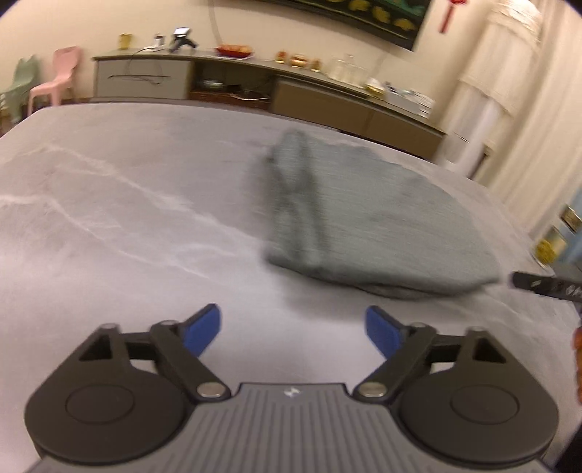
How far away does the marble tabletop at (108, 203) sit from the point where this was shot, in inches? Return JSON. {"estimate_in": 8.8}
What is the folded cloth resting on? It is resting on a shiny, light-coloured tabletop.
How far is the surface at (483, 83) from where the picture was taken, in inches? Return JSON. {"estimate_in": 48.3}
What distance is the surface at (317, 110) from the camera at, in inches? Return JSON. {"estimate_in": 54.5}
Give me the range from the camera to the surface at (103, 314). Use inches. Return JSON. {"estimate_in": 6.1}
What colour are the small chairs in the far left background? One is pink and the other is green.
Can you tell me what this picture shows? A folded grey cloth lies on a shiny, pale tabletop in front of a black gripper, with a cluttered counter or shelf in the background and part of a person's hand at the right edge.
